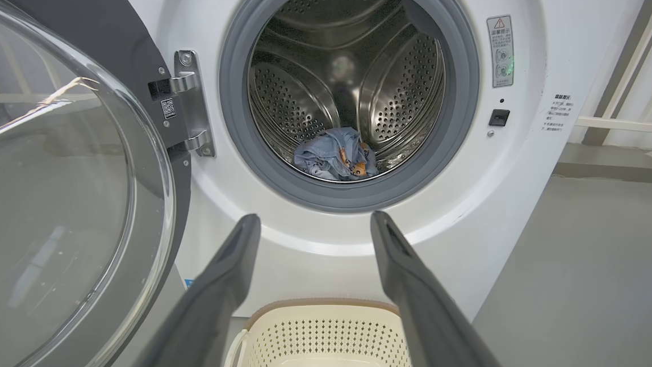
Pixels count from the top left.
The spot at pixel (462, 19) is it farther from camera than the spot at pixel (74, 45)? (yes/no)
yes
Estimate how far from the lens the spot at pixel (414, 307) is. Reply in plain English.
About 7.0 cm from the camera.
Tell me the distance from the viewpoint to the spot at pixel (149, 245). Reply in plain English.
Approximately 25.1 cm.
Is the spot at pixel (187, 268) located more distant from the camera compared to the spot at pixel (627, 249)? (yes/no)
no
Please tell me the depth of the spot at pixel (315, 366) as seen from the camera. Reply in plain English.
Estimated at 50.4 cm.
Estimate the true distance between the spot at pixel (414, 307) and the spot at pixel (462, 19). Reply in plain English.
It comes to 32.3 cm.
